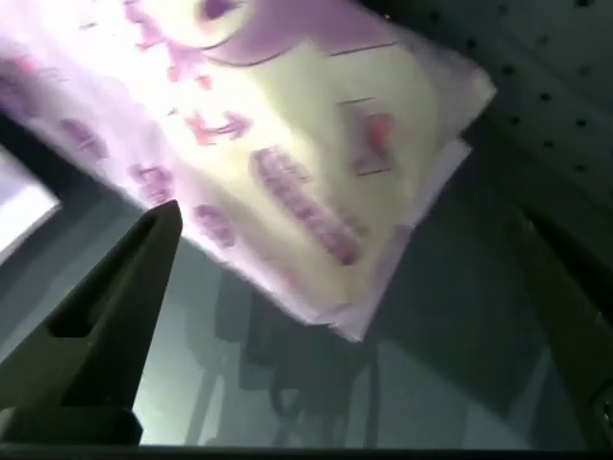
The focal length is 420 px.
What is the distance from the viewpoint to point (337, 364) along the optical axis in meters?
0.201

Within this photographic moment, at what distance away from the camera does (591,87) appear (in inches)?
7.97

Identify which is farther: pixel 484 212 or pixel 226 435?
pixel 484 212

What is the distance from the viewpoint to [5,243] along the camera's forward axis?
0.152m

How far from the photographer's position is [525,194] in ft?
0.806

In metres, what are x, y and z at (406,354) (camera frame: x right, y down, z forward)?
(0.050, 0.062, 0.210)

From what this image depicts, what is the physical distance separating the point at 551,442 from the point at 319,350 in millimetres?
131

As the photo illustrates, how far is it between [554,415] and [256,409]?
15.8 cm

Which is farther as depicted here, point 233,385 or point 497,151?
point 497,151

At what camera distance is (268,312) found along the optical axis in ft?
0.657

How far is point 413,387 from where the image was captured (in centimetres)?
20.6

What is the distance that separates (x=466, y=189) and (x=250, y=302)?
5.37 inches

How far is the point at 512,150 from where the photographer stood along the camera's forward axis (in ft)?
0.818

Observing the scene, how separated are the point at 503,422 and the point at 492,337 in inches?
1.64

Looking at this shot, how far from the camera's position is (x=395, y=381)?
0.205 m

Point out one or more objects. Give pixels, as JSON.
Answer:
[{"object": "pink pack", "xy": [284, 166]}]

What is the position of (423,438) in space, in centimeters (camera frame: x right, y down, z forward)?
(5.6, 10.0, 20.1)
